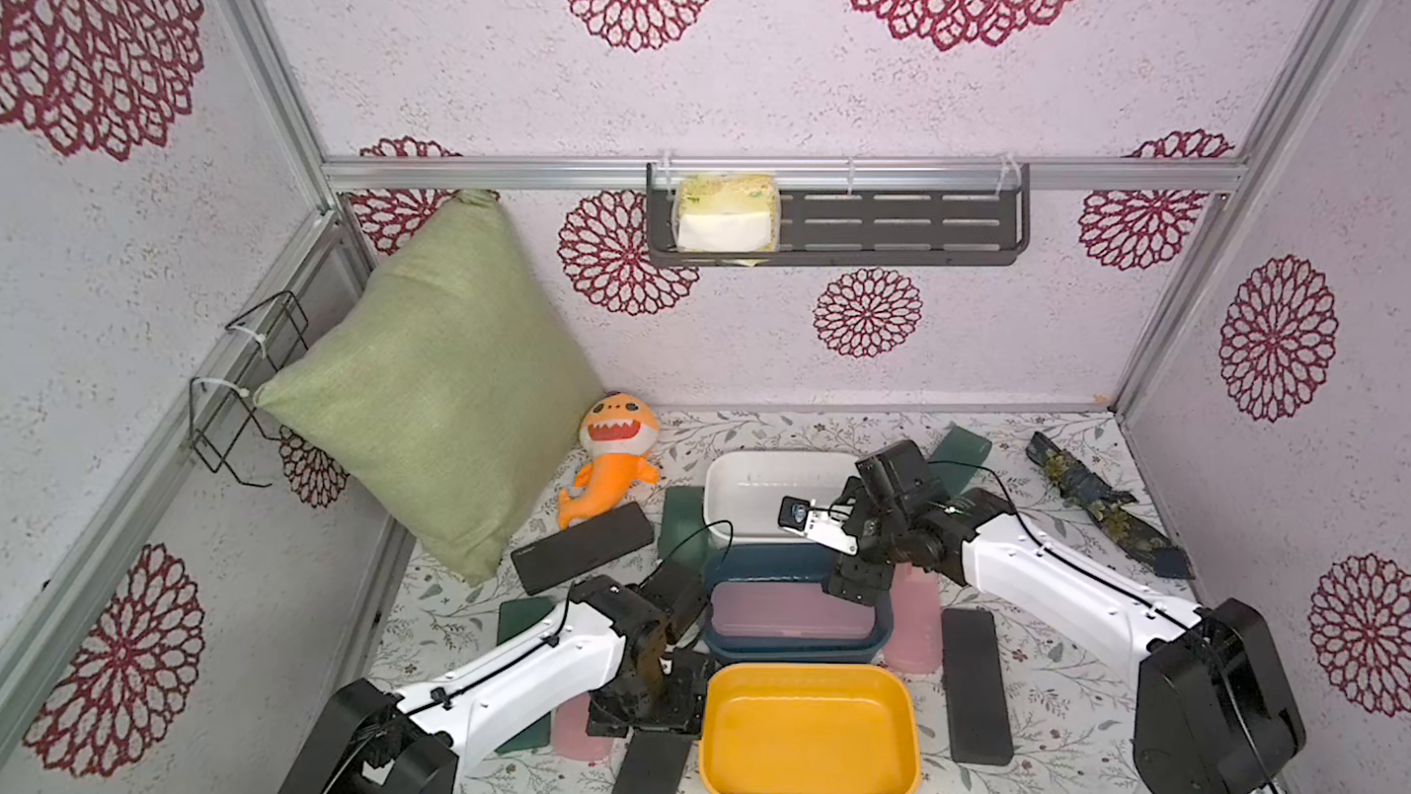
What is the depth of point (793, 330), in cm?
117.7
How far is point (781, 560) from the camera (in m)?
0.814
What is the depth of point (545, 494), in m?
1.134
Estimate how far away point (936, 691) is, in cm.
92.7
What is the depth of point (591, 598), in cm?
62.1
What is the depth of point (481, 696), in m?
0.491
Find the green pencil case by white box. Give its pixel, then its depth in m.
(683, 531), 1.064 m
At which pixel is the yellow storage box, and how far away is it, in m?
(845, 734), 0.878 m
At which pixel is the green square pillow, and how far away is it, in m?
(442, 374), 0.593 m
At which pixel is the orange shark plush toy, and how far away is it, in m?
(616, 430), 1.100 m
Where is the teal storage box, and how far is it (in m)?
(756, 591), 1.024 m
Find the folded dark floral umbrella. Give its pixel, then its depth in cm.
(1067, 471), 110.5 cm
